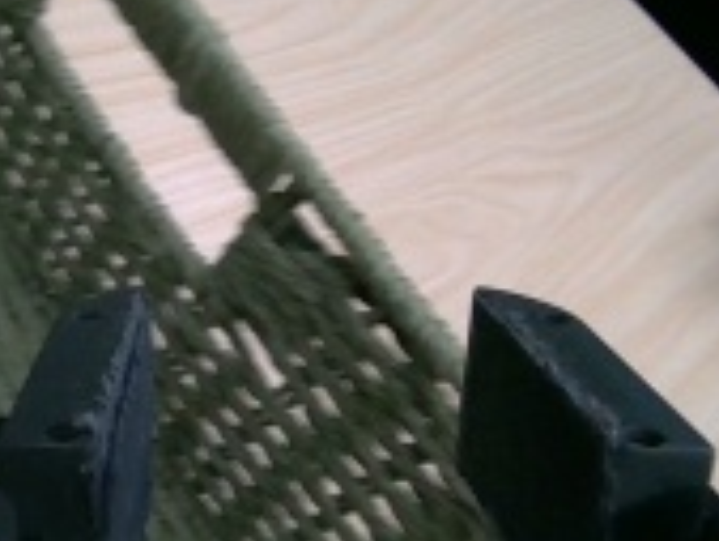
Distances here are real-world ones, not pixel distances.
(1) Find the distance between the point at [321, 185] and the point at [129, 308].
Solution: roughly 0.088 m
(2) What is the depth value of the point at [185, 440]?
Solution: I'd say 0.245 m.
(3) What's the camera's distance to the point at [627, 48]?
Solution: It's 0.603 m away.
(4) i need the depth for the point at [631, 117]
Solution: The camera is 0.551 m from the point at [631, 117].
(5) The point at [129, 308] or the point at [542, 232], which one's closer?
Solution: The point at [129, 308] is in front.
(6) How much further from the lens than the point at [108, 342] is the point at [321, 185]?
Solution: About 0.092 m.
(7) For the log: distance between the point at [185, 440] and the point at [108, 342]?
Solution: Looks like 0.162 m.
